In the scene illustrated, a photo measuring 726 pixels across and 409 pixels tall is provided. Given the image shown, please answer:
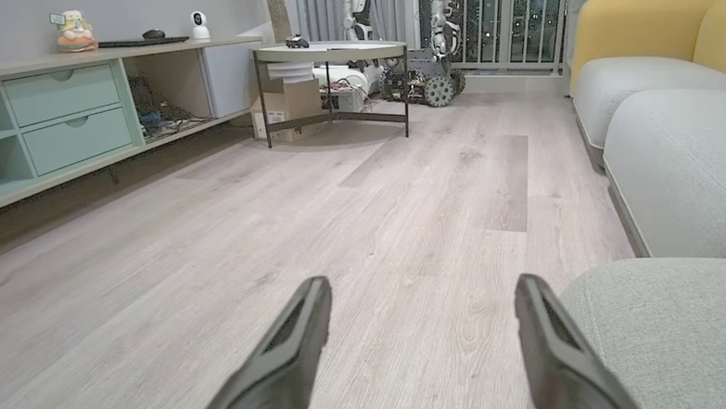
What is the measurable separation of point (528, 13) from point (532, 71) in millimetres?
446

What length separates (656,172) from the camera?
97.5cm

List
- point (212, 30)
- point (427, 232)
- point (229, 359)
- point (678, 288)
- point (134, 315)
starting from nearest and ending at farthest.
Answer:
point (678, 288) < point (229, 359) < point (134, 315) < point (427, 232) < point (212, 30)

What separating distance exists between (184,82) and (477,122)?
1.540 meters

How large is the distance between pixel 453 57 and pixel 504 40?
21.33 inches

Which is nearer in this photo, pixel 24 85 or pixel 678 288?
pixel 678 288

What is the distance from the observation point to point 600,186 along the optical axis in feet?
5.321

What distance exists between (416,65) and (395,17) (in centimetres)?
61.9

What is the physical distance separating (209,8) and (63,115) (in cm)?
134.2

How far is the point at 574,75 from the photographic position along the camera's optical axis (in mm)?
2623

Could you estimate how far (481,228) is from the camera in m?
1.389

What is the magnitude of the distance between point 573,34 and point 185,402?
3.423 meters

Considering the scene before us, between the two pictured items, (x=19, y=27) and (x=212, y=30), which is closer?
(x=19, y=27)

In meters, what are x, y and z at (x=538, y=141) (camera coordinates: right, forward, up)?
(0.870, 2.232, 0.312)

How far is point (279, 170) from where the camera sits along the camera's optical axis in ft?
6.810

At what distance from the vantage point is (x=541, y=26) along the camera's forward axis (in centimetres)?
353.7

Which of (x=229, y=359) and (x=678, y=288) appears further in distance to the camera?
(x=229, y=359)

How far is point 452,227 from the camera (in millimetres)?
1407

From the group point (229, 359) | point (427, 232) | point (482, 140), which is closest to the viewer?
point (229, 359)

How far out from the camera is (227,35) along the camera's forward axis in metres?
2.874

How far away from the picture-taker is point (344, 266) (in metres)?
1.252

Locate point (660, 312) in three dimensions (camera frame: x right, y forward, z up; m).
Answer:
(0.276, 0.399, -0.100)

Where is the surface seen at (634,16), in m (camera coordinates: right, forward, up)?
(1.471, 2.379, 1.025)
